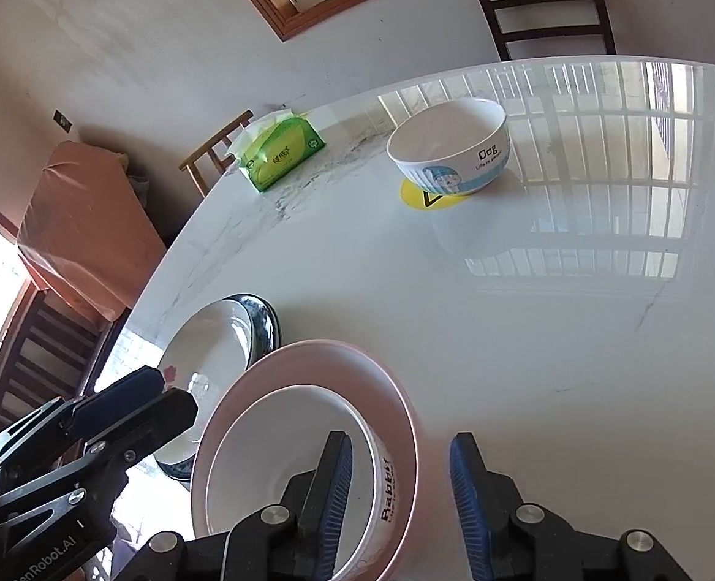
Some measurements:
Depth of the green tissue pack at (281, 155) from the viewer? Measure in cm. The distance between the lens and the green tissue pack at (281, 155) is 55.8cm.
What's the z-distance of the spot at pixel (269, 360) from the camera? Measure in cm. The spot at pixel (269, 360) lies at roughly 21.3cm from the camera.
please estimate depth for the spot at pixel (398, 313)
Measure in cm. Along the camera's viewing axis, the spot at pixel (398, 313) is 28.9cm out.
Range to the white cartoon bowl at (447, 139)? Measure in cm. The distance from the camera to the white cartoon bowl at (447, 139) is 35.5cm.
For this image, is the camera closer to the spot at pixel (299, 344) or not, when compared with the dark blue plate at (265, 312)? Yes
